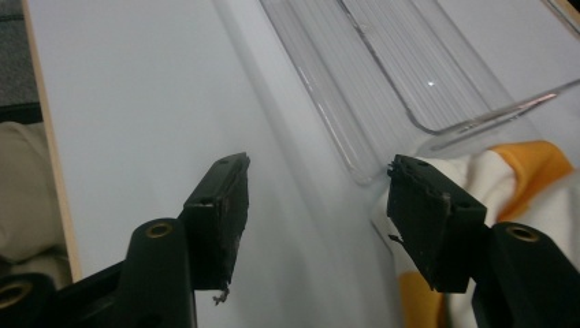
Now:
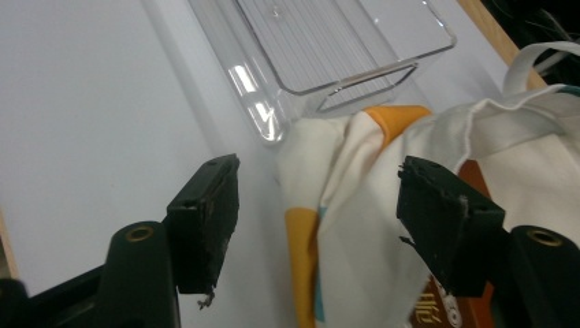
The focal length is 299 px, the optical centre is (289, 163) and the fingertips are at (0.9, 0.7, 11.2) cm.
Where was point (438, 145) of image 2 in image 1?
out of view
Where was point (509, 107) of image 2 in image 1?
out of view
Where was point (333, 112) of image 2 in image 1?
[444, 151]
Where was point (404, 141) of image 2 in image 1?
[572, 196]
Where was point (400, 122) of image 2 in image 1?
[535, 162]
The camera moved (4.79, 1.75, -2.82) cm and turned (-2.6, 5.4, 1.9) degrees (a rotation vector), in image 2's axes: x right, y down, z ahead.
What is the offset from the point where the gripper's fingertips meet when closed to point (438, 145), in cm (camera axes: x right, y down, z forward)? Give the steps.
Same point in image 1: out of view, so can't triangulate
Depth by eye ~ 15.0 cm
Right of the camera = (x - centre x) * depth / focal length = (438 - 289) * 15.0 / 299 = 7.5 cm
Down from the camera = (y - centre y) * depth / focal length = (145 - 163) * 15.0 / 299 = -0.9 cm
Offset = (right, down, depth) - fingertips = (7.5, -0.9, 15.0) - (0.9, 0.7, 11.2) = (6.6, -1.6, 3.8) cm
Between the fingers? no
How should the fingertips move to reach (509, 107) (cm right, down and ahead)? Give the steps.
Same point in image 1: out of view, so can't triangulate
Depth by eye ~ 14.8 cm
Right of the camera = (x - centre x) * depth / focal length = (509 - 289) * 14.8 / 299 = 10.9 cm
Down from the camera = (y - centre y) * depth / focal length = (107 - 163) * 14.8 / 299 = -2.8 cm
Offset = (right, down, depth) - fingertips = (10.9, -2.8, 14.8) - (0.9, 0.7, 11.2) = (10.0, -3.5, 3.6) cm
Between the fingers? no
